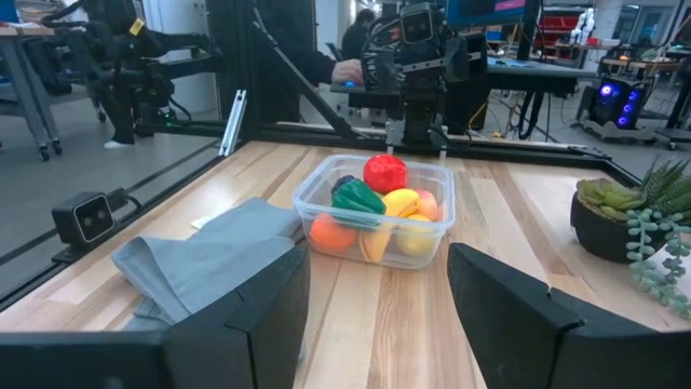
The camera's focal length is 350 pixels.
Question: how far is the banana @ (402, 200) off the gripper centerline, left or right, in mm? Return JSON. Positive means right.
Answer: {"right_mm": 51}

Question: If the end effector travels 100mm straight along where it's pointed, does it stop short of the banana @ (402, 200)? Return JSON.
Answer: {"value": true}

